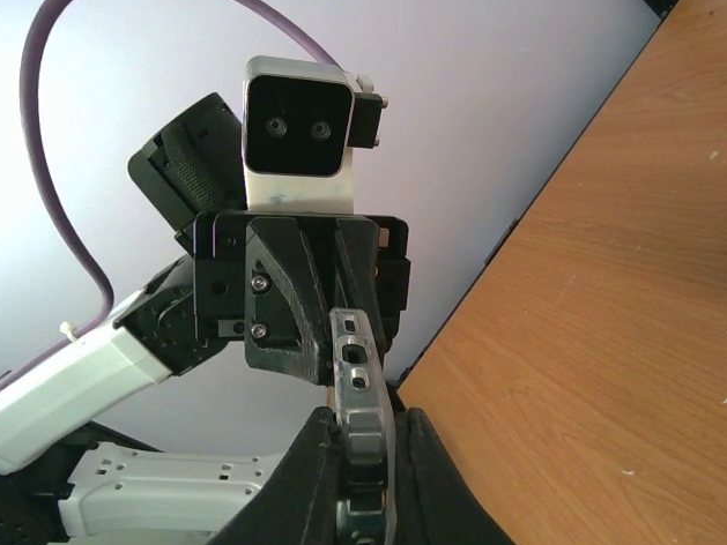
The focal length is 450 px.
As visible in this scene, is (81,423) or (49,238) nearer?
(81,423)

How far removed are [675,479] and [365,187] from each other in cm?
49.6

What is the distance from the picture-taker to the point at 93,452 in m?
0.394

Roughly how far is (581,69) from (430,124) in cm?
25.3

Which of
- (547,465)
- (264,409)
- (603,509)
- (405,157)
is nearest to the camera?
(603,509)

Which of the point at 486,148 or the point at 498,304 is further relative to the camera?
the point at 486,148

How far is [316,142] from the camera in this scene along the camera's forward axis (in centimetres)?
18.7

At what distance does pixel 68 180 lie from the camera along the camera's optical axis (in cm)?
58.3

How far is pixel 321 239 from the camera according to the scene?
0.197 m

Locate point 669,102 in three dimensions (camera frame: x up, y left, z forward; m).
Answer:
(0.196, -0.352, 0.514)

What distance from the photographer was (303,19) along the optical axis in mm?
595

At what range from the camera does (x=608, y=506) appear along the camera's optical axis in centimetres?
32.8

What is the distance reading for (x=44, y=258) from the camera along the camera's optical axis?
0.604m

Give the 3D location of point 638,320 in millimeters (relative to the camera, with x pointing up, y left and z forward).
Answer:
(-42, -241, 393)

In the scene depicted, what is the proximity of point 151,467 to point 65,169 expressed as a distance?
412 millimetres

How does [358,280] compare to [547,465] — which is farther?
[547,465]

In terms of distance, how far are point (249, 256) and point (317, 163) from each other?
1.93 inches

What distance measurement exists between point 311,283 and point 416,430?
0.274 ft

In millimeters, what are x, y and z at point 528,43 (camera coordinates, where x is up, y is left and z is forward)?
(337, -243, 658)

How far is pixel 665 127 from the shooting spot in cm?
49.7

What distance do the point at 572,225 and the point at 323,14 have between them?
1.388 ft

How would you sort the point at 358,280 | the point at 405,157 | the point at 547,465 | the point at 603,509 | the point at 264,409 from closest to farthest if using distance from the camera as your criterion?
the point at 358,280
the point at 603,509
the point at 547,465
the point at 405,157
the point at 264,409

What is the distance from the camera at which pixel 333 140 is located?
7.40 inches
